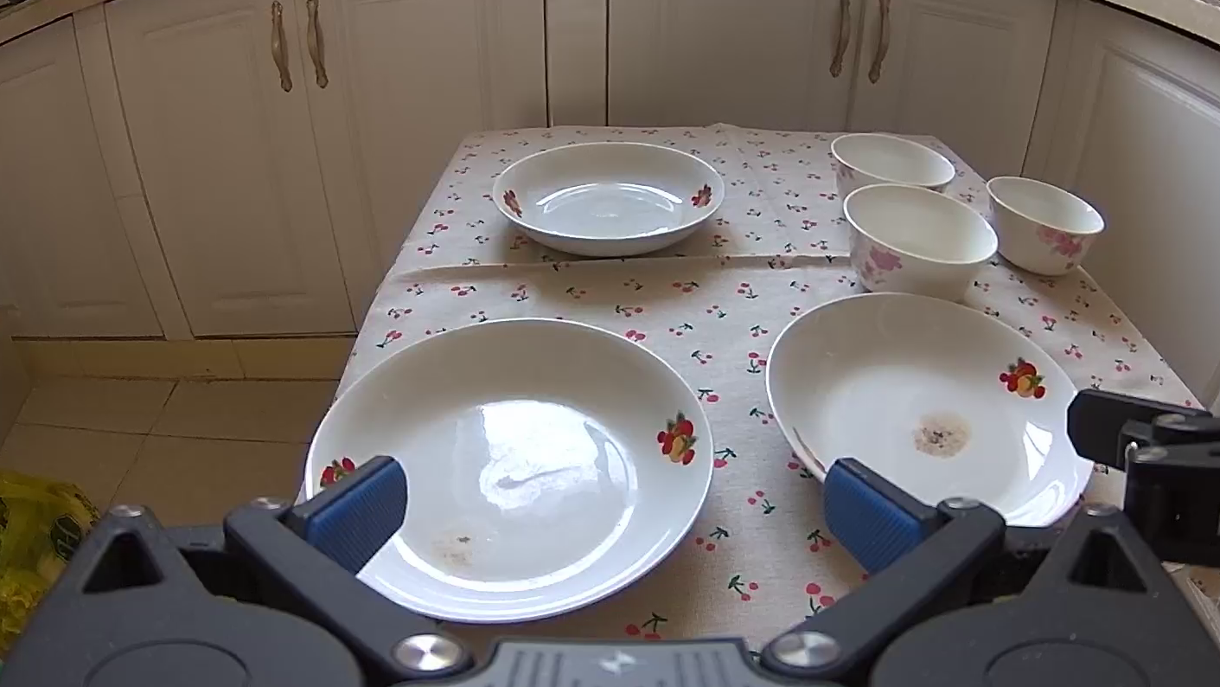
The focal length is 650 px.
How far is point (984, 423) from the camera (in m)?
0.312
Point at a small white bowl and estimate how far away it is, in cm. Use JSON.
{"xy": [1044, 227], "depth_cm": 40.8}
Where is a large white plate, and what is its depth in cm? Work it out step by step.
Pixel: (588, 199)
Edges: (494, 199), (723, 199)
Size in pixels = 723 - 494 = 229 px
True size ≈ 17.8 cm
Depth = focal length × true size / size in pixels = 650 × 17.8 / 229 = 50.5 cm
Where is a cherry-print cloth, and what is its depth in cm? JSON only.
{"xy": [761, 562], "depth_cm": 25.6}
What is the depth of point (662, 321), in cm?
40.6
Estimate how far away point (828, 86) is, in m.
0.911
